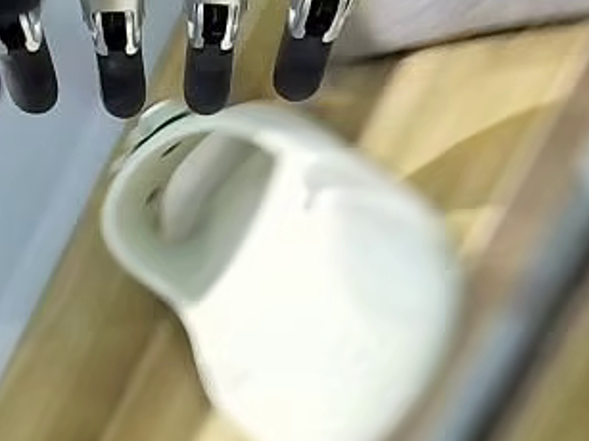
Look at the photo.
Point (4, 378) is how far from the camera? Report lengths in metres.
0.425

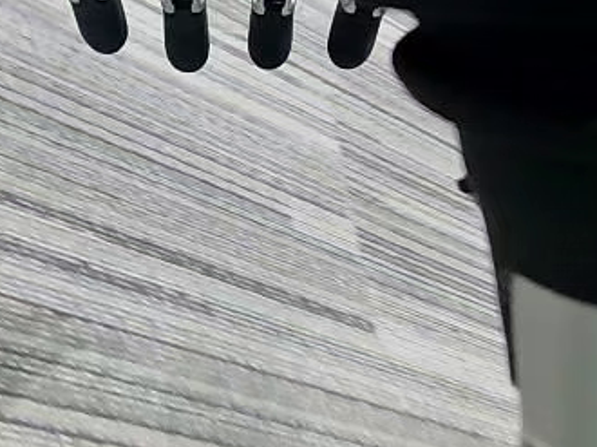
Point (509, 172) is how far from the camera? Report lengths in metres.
0.067

